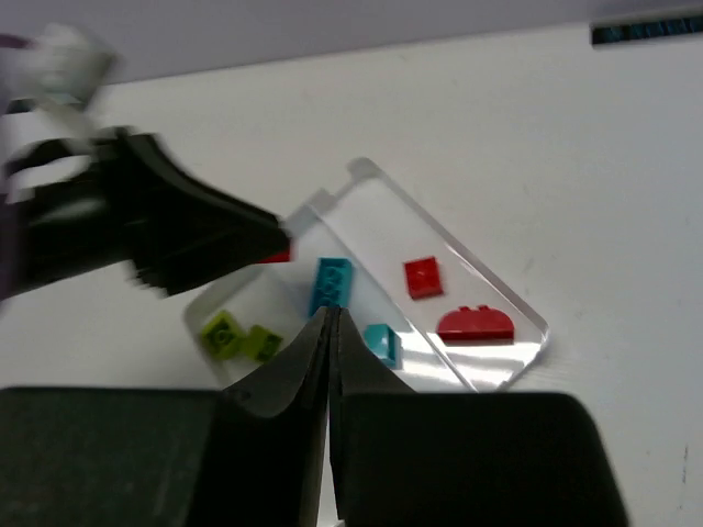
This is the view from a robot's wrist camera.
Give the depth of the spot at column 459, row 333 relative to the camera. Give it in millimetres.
About 361 millimetres.
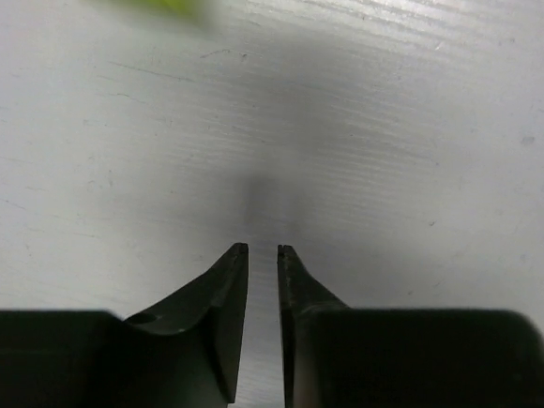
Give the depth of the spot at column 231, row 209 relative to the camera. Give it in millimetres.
About 151 millimetres.
